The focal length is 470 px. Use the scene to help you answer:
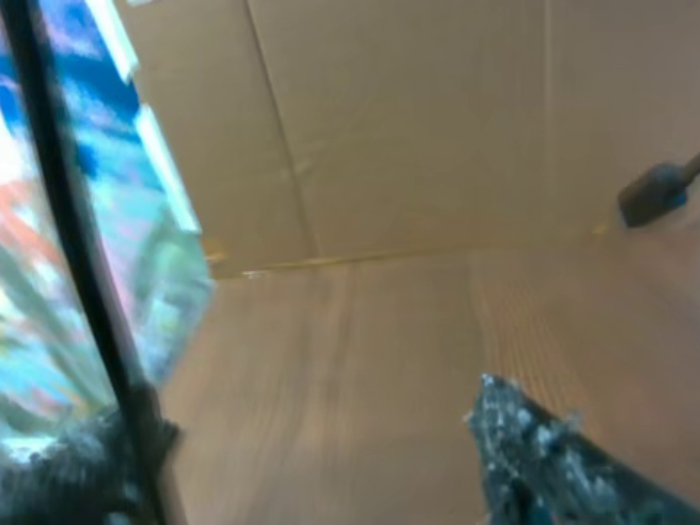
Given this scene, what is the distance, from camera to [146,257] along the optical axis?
90.1 cm

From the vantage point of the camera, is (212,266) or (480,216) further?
(212,266)

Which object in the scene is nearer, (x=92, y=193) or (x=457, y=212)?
(x=457, y=212)

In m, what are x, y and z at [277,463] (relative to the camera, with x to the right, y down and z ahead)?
(-0.080, 0.220, 0.513)

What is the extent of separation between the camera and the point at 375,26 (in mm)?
658

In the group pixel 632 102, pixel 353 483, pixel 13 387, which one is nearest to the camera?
pixel 353 483

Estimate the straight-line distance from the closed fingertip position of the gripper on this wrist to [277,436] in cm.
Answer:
48.6

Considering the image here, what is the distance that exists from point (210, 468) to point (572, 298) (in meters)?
0.503

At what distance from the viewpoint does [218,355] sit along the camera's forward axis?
692 millimetres

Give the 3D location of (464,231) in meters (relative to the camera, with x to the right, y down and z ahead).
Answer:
(0.186, -0.052, 0.800)

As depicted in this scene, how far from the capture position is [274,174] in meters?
0.783

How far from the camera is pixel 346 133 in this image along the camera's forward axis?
29.00 inches

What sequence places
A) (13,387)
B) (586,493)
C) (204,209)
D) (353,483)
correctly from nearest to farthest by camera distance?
(586,493), (353,483), (204,209), (13,387)

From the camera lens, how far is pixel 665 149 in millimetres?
705

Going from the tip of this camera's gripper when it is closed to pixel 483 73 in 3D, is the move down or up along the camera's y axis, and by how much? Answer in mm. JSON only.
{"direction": "up", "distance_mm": 298}

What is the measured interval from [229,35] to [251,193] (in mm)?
249

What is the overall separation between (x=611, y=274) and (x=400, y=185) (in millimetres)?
324

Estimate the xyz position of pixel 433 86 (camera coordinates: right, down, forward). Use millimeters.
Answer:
(119, -253, 691)

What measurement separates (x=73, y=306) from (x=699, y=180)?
3.792 feet

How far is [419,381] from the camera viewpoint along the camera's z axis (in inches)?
22.73

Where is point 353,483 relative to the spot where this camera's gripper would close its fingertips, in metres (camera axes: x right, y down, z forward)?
(0.012, 0.188, 0.383)

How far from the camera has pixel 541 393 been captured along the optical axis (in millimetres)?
531

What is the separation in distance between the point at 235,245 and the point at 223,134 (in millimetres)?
207

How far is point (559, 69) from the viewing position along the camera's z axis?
2.181ft

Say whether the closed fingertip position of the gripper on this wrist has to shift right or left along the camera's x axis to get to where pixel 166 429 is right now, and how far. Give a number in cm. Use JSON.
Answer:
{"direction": "left", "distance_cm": 21.7}

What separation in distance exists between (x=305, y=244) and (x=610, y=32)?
0.535 m
